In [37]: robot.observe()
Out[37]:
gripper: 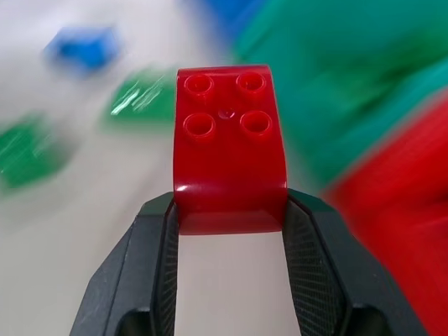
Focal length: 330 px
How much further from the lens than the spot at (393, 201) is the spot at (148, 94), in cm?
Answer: About 8.5 cm
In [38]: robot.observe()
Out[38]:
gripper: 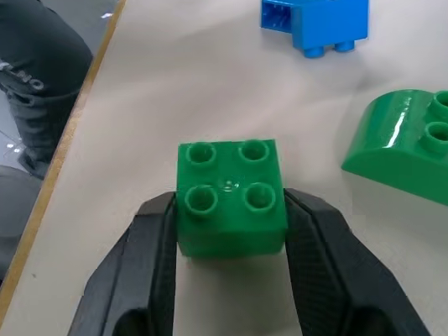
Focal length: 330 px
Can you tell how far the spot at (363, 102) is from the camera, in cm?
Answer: About 14.2 cm
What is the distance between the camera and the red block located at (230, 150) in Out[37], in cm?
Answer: About 9.5 cm
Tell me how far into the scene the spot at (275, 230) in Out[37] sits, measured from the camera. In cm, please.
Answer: About 10.0 cm
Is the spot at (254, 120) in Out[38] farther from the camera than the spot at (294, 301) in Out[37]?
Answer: Yes
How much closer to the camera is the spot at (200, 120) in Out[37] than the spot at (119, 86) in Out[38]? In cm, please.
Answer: 5.8 cm
